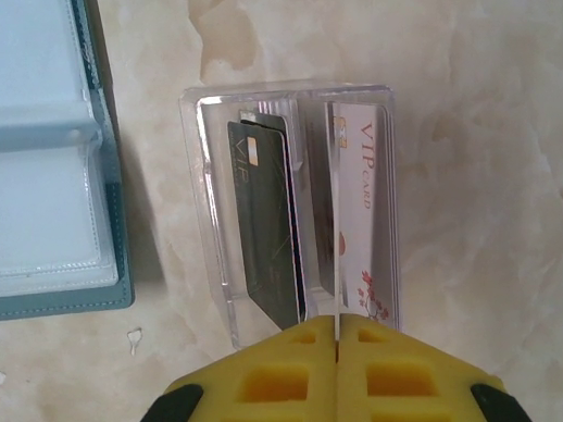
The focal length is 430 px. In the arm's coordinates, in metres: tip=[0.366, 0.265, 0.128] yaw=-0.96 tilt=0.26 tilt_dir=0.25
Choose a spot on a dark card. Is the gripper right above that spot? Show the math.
Dark card: pixel (265, 226)
Spot straight below the gripper: (320, 234)
Error right in the picture ≈ -0.021 m
Error up in the picture ≈ -0.002 m
Picture right, in the arm's axes = (cos(yaw), sin(yaw)) = (cos(-0.96), sin(-0.96)) = (0.574, -0.819)
Picture up, in the arm's axes = (-sin(yaw), cos(yaw)) = (0.819, 0.574)
Move = error right × picture right + error up × picture up = -0.021 × (0.574, -0.819) + (-0.002) × (0.819, 0.574) = (-0.014, 0.016) m
Target = tip + move = (0.366, 0.265) + (-0.014, 0.016) = (0.352, 0.281) m
Distance to move = √((-0.014)² + 0.016²) = 0.021 m
Lined up (within 0.02 m)? 0.021 ≥ 0.02, so no
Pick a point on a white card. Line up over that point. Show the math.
White card: pixel (363, 215)
Spot straight below the gripper: (320, 234)
Error right in the picture ≈ 0.015 m
Error up in the picture ≈ 0.009 m
Picture right, in the arm's axes = (cos(yaw), sin(yaw)) = (cos(-0.96), sin(-0.96)) = (0.574, -0.819)
Picture up, in the arm's axes = (-sin(yaw), cos(yaw)) = (0.819, 0.574)
Move = error right × picture right + error up × picture up = 0.015 × (0.574, -0.819) + 0.009 × (0.819, 0.574) = (0.016, -0.007) m
Target = tip + move = (0.366, 0.265) + (0.016, -0.007) = (0.382, 0.258) m
Distance to move = √(0.016² + (-0.007)²) = 0.017 m
Already lined up (within 0.02 m)? 0.017 < 0.02, so yes
